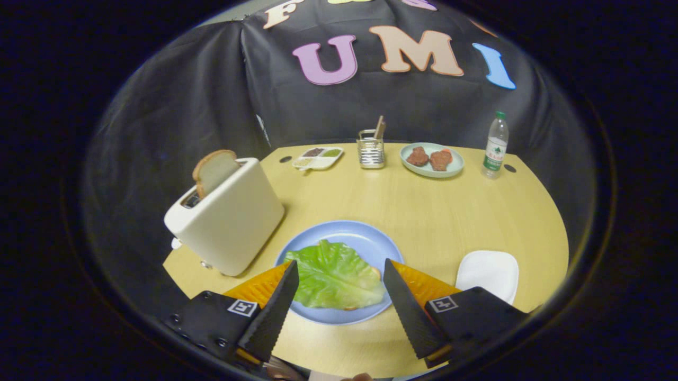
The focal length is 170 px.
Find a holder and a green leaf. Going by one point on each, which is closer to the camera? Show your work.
Holder: at (371, 149), depth ≈ 49.0 cm
Green leaf: at (333, 272), depth ≈ 24.1 cm
Comparison: 24.1 < 49.0
Answer: green leaf
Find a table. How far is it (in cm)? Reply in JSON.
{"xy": [424, 211], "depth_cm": 35.0}
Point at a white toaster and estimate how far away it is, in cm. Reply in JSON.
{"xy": [228, 216], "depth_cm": 24.0}
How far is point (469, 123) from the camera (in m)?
0.568
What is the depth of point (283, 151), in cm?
79.4
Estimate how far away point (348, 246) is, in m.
0.291
